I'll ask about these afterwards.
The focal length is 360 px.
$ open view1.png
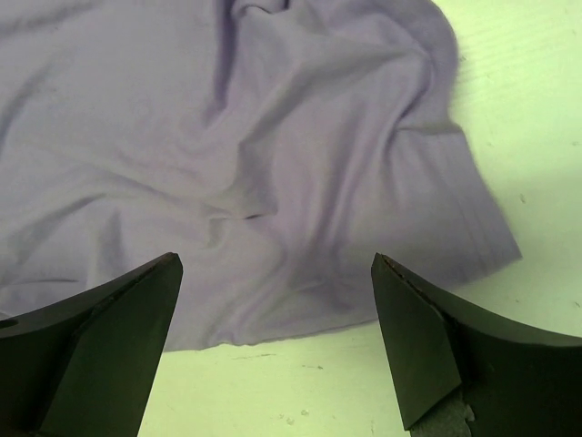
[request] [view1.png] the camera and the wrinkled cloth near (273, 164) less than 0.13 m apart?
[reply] No
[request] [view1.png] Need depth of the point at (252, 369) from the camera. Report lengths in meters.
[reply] 0.272 m
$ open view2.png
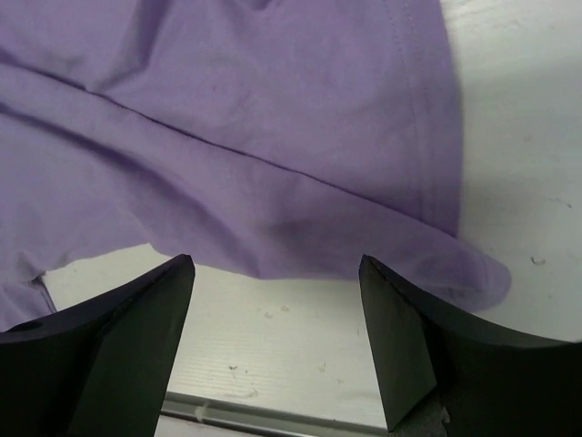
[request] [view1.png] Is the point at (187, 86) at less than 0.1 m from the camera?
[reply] No
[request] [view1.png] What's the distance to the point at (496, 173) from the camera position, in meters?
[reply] 0.196 m
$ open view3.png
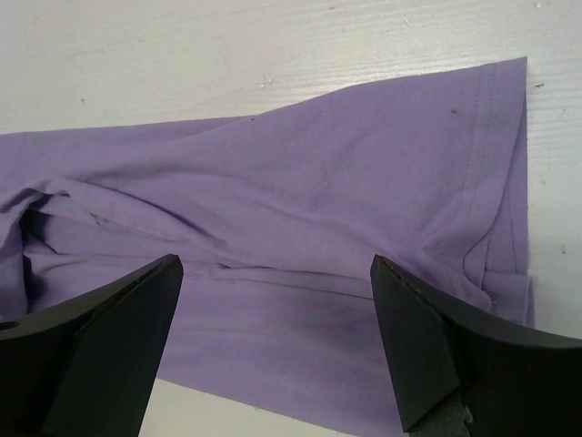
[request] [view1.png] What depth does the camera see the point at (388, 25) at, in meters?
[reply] 0.199 m
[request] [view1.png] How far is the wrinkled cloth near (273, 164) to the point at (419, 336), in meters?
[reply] 0.161 m
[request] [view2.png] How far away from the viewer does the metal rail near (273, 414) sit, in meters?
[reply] 0.299 m
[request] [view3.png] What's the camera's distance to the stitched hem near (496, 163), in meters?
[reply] 0.184 m
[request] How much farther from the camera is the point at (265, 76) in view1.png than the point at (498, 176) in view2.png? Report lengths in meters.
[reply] 0.063 m
